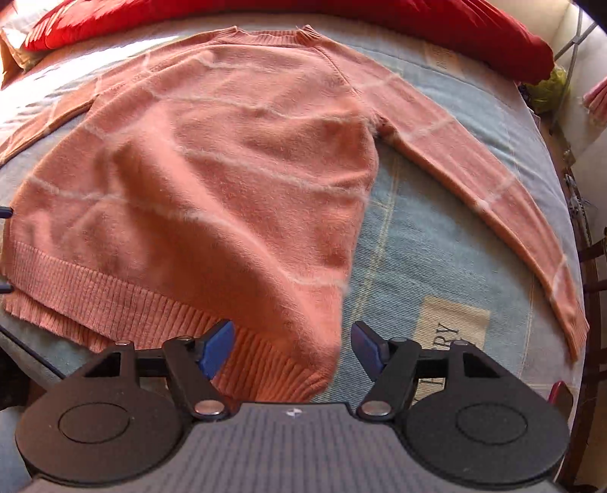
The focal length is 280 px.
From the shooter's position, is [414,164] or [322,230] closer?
[322,230]

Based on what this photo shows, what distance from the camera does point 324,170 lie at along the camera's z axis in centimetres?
24.9

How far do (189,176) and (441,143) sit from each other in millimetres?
275

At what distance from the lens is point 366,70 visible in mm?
333

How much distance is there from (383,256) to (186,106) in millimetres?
276

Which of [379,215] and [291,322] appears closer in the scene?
[291,322]

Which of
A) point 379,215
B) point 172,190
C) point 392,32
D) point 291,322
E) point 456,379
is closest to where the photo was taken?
point 456,379

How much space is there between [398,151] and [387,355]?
247mm

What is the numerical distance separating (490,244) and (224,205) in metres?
0.258

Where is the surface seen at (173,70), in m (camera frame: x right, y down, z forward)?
(-0.180, -0.278, 0.314)

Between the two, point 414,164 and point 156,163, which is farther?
point 414,164

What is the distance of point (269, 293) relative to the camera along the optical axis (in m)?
0.177

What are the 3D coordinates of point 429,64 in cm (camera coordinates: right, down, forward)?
(23.7, -35.5, 37.8)

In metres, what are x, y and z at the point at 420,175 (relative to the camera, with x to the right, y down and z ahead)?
(0.127, -0.089, 0.265)

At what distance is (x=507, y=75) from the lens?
0.421 m

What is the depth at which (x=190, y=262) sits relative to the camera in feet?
0.660

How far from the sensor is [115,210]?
0.739 ft

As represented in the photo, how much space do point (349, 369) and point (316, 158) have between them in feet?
0.613

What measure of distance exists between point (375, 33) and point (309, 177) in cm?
44.3

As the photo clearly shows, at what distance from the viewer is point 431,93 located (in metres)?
0.337

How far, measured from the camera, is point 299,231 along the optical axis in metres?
0.223

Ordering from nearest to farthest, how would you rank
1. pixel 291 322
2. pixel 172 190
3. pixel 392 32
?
pixel 291 322
pixel 172 190
pixel 392 32

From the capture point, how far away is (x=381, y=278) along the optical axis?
22.3cm
